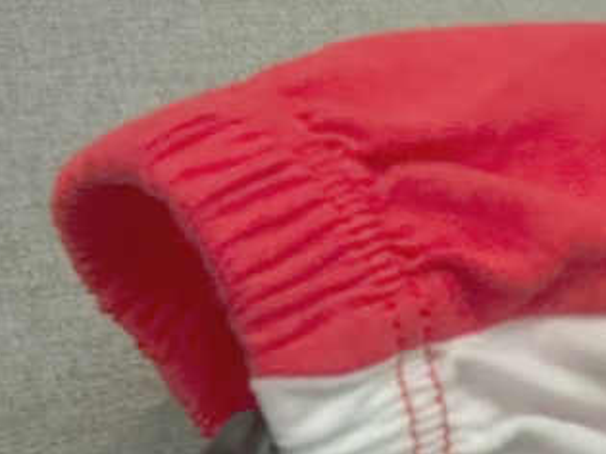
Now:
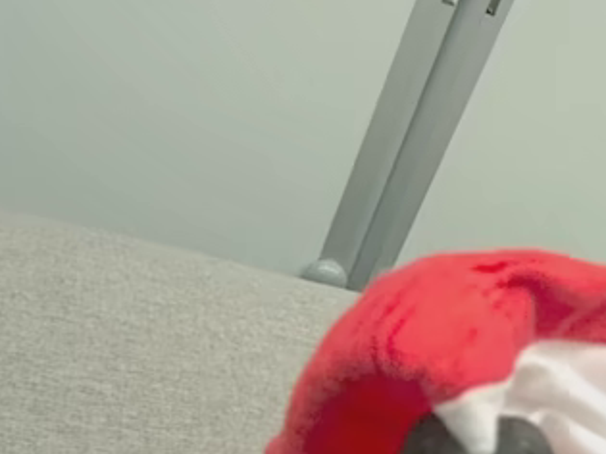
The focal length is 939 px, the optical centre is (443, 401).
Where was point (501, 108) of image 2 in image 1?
out of view
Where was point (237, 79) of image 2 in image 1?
out of view
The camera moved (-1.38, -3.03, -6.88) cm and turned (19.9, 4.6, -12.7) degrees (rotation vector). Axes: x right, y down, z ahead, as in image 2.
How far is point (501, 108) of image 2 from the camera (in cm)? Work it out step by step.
In image 1: out of view, so can't triangulate
Depth by eye ≈ 71.0 cm
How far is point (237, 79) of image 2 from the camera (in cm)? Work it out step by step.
In image 1: out of view, so can't triangulate
Depth by eye ≈ 61.5 cm
